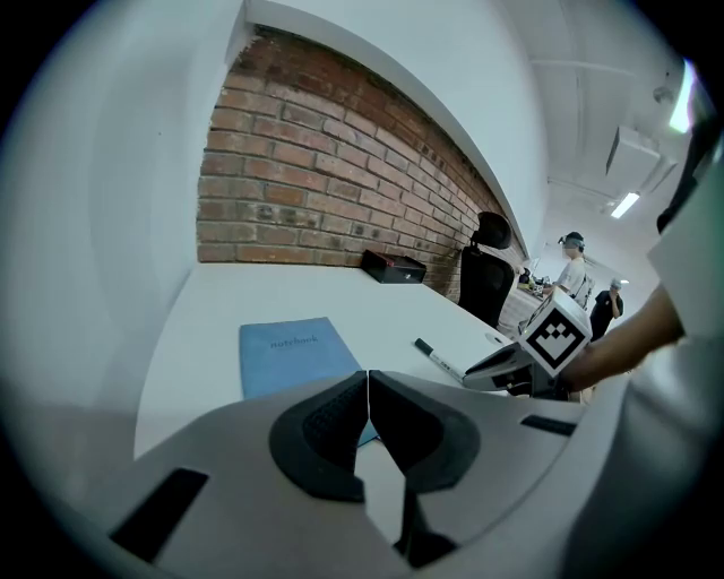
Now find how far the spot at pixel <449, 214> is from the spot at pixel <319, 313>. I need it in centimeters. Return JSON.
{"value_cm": 91.6}
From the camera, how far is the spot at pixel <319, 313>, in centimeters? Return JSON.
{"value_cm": 33.3}
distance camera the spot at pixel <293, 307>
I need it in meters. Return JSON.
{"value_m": 0.329}
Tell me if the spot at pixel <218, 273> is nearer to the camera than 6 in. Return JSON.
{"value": false}
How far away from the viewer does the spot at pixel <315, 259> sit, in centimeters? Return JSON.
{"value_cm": 56.9}
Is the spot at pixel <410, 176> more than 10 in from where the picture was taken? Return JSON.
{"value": true}
